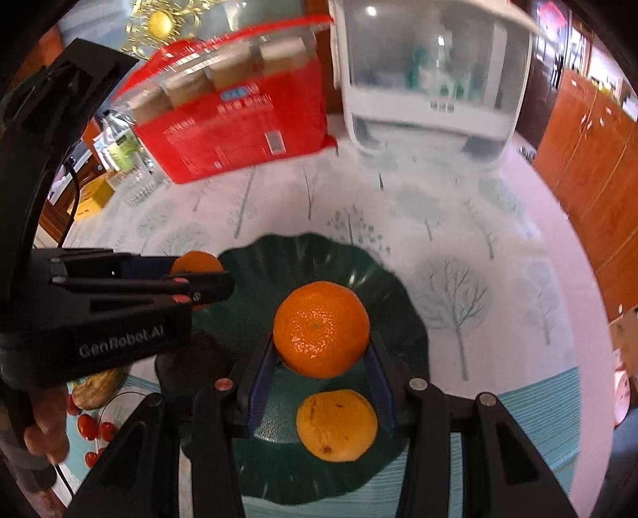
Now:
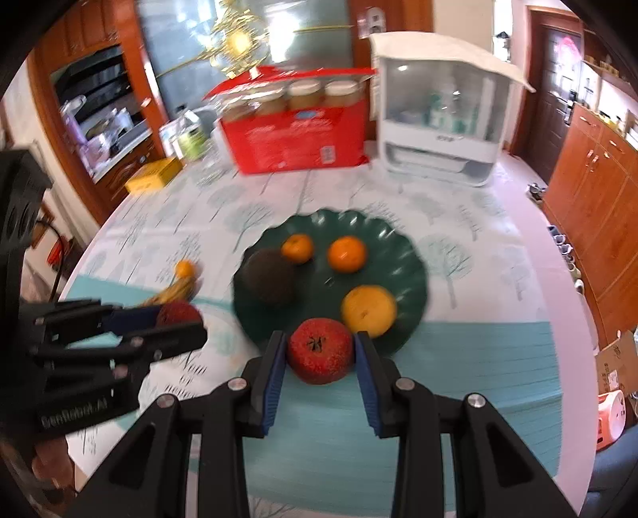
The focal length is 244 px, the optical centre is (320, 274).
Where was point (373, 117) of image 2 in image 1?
[336, 84]
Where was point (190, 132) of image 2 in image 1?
[117, 141]
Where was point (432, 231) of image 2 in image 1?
[432, 251]
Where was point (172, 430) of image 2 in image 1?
on the gripper
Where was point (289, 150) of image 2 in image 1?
[223, 145]
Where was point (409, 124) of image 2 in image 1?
[387, 89]
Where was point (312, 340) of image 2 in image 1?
moved
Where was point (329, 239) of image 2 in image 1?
[277, 285]
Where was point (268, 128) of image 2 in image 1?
[190, 121]
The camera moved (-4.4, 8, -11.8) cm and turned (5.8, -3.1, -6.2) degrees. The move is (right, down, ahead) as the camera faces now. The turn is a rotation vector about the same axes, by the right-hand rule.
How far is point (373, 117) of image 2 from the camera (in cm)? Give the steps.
Match in image 1: (336, 84)
Lens distortion: too large to triangulate
Depth: about 47.3 cm
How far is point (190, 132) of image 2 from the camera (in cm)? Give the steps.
Match in image 1: (117, 141)
Lens distortion: too large to triangulate
Depth: about 51.0 cm
